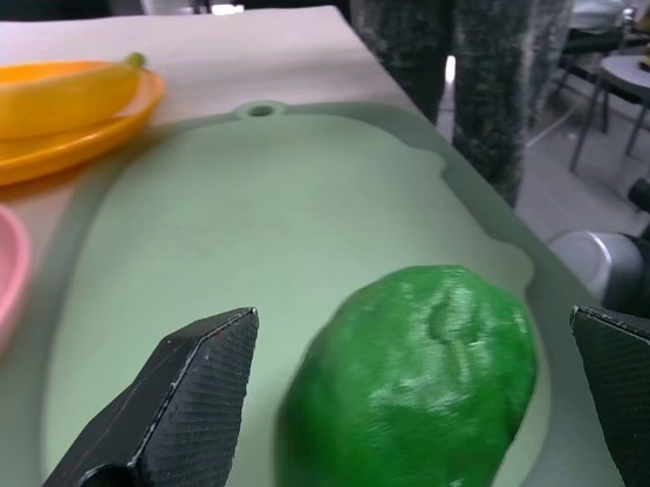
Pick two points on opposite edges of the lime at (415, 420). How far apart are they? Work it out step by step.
Actual size ≈ 4.7 cm
Edge pixels: (301, 363), (502, 463)
Size in the image = √((502 - 301)² + (463 - 363)²) = 225 px
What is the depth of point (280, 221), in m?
0.22
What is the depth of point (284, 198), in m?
0.23
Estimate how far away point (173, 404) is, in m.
0.07
